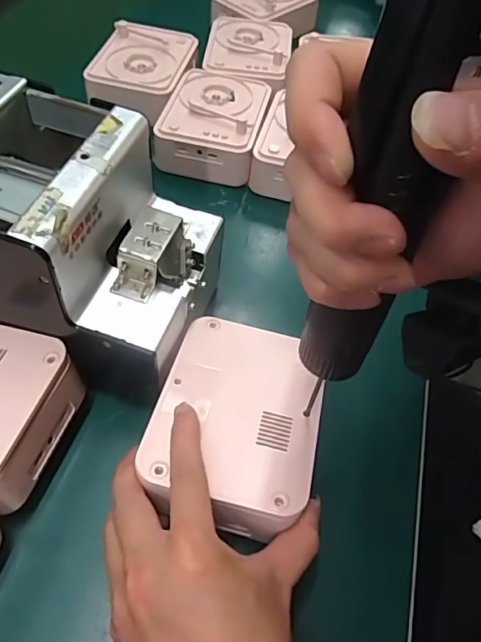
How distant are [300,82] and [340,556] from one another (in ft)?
0.901

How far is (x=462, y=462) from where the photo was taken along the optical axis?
46.3 centimetres

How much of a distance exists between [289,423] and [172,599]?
12.0 cm

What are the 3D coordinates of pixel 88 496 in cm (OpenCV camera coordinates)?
(-9.8, 11.3, 32.5)

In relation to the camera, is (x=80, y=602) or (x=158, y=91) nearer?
(x=80, y=602)

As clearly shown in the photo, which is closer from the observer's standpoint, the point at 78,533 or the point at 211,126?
the point at 78,533

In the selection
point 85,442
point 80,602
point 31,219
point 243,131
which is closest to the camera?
point 31,219

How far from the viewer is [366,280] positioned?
0.184 metres

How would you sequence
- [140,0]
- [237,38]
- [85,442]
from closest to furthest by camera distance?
[85,442], [237,38], [140,0]

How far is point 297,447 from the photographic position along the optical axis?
294 mm

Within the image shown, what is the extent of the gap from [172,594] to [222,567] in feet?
0.081

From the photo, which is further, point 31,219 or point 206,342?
point 206,342

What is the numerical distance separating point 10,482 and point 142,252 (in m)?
0.151

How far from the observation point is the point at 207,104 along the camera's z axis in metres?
0.497

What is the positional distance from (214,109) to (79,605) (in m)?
0.431

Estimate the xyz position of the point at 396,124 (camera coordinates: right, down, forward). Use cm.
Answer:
(4.7, -6.0, 15.3)

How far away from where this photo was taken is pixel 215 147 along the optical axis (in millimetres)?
469

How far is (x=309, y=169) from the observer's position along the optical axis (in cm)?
16.7

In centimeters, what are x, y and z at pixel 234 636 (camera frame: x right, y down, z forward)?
(-0.3, 13.2, 21.2)

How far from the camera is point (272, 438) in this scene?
0.297 meters

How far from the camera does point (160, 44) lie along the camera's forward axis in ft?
1.822

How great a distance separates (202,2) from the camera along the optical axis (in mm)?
1010

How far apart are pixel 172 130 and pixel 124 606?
39.5 centimetres
